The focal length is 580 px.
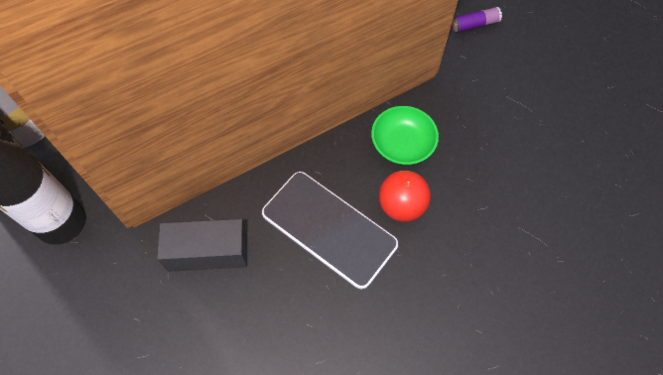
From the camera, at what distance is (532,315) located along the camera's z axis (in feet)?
2.183

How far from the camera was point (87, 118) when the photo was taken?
1.694ft

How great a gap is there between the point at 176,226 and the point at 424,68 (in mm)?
376

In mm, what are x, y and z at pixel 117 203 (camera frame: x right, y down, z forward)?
(-234, 18, 651)

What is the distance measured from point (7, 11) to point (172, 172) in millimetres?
282

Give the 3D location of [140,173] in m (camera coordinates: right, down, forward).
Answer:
(-0.201, -0.015, 0.625)

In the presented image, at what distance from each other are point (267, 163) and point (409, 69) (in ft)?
0.720

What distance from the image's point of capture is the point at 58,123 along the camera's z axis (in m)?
0.503

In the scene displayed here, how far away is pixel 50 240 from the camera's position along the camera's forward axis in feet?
2.267

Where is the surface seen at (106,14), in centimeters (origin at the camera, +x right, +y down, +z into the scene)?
(-16.4, -12.7, 43.7)

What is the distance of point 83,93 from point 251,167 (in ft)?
0.910

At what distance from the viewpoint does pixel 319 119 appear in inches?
28.87

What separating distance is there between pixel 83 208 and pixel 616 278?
651mm

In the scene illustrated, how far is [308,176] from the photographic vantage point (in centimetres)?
73.3

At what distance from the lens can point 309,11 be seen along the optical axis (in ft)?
1.812

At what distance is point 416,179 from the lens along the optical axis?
680mm

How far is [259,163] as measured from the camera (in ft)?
2.444
